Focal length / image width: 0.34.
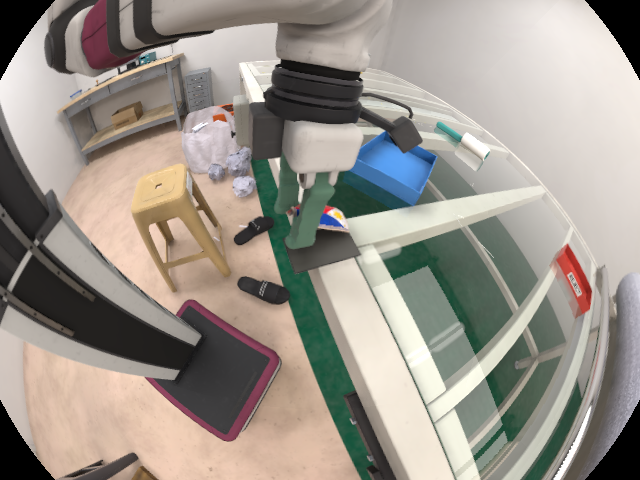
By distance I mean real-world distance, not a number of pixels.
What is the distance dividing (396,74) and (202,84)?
2.606 m

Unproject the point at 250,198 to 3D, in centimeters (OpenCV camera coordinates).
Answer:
(-46.1, -27.5, 136.2)

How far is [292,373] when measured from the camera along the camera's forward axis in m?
0.795

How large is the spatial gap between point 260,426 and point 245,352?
1.301ft

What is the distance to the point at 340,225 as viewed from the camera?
9.95 inches

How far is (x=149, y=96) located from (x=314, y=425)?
361.0 centimetres

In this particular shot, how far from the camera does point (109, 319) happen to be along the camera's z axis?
0.238 meters

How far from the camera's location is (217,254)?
0.898 m

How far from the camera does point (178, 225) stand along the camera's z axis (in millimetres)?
1159

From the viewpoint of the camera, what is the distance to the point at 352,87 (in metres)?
0.106

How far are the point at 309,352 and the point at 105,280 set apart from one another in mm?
827

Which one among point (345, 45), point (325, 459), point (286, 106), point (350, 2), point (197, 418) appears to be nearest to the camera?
point (350, 2)

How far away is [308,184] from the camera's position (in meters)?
0.146

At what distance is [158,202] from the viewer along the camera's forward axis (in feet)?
1.941

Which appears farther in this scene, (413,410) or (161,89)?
(161,89)

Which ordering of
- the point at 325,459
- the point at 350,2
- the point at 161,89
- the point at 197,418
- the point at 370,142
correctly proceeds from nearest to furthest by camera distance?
the point at 350,2
the point at 370,142
the point at 197,418
the point at 325,459
the point at 161,89

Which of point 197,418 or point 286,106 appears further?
point 197,418

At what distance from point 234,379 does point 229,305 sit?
17.01 inches

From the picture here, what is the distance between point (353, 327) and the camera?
0.199m

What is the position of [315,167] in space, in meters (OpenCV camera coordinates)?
(-0.003, -0.046, 0.132)

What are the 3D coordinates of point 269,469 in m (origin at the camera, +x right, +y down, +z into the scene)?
(-0.208, 0.947, 0.504)

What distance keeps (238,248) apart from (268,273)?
23.2cm

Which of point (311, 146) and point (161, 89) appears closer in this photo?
point (311, 146)
